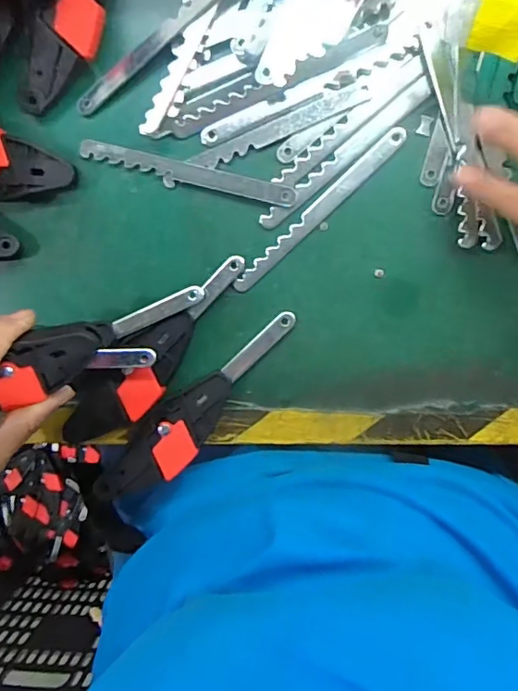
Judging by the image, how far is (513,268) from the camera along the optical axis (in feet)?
1.15

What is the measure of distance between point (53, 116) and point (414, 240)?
0.26m

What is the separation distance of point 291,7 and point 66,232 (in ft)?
0.67

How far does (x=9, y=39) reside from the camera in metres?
0.33

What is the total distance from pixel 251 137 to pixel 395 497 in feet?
0.82

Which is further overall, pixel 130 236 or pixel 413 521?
pixel 130 236

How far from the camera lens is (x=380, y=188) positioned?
0.35 metres

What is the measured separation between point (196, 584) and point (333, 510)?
89mm

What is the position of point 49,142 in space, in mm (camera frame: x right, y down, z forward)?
(-143, -139, 358)

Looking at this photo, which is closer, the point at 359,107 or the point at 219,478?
the point at 359,107

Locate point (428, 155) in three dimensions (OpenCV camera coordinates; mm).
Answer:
(110, -124, 340)

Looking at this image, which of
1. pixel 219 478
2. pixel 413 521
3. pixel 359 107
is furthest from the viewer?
pixel 219 478

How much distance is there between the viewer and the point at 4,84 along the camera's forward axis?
1.132ft

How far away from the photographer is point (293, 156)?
0.35 m

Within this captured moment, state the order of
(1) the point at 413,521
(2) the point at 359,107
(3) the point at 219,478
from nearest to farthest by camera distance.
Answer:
(1) the point at 413,521 → (2) the point at 359,107 → (3) the point at 219,478

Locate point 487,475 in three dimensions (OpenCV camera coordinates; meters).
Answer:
(0.173, 0.099, 0.397)

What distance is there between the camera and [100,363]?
0.35m

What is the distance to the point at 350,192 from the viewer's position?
1.140 feet

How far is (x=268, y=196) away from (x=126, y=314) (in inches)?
5.01

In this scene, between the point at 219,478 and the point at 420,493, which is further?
the point at 219,478

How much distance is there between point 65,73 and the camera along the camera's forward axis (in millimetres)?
341

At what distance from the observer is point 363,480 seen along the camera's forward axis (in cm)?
33.9

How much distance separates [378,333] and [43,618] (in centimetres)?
93.2
